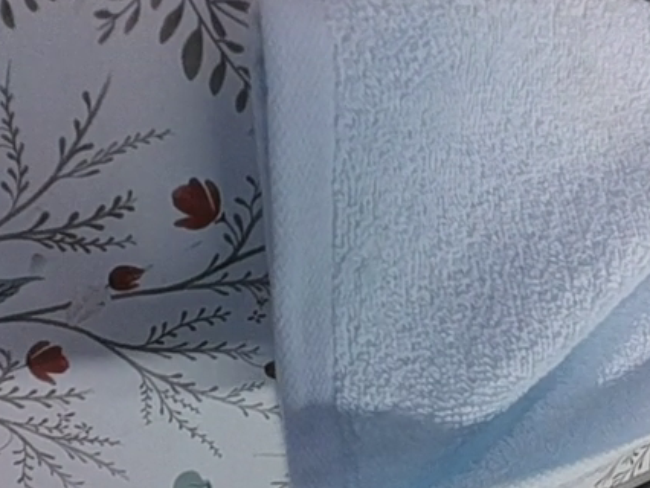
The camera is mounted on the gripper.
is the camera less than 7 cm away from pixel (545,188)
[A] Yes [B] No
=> B
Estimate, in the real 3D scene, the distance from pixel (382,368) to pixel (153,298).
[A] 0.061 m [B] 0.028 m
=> A
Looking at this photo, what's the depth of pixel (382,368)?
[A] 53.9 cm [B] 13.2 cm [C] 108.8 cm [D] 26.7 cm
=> B
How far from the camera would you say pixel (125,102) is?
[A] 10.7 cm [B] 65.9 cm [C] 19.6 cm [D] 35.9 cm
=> A
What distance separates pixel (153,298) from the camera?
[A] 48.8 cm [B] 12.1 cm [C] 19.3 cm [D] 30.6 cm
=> B
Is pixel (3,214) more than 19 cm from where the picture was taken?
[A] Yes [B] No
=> B
